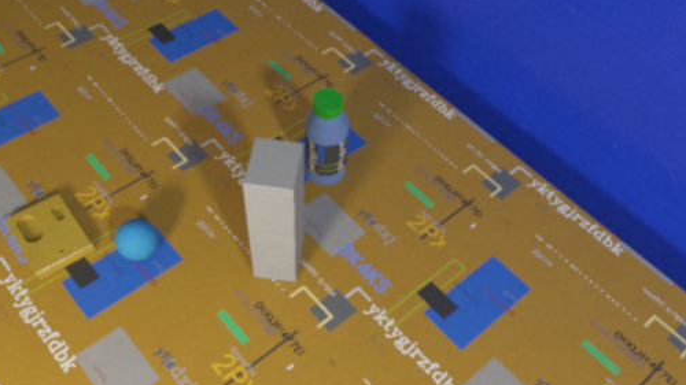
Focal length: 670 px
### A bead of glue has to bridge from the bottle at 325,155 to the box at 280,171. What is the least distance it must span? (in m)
0.072 meters

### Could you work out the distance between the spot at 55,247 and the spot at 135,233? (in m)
0.085 meters

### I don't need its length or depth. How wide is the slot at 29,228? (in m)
0.017 meters

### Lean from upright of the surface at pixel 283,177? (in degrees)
90 degrees

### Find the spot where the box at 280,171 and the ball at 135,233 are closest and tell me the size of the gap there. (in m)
0.095 meters

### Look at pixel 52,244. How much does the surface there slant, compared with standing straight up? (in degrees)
89 degrees

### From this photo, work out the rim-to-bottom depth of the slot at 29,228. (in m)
0.007 meters

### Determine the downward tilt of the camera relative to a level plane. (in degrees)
53 degrees

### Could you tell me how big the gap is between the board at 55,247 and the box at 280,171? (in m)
0.158 meters

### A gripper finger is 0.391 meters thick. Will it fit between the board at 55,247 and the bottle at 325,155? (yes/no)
no

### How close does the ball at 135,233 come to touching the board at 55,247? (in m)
0.025 meters

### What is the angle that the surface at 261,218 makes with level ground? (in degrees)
90 degrees

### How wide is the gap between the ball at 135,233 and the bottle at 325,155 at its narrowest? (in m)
0.169 meters

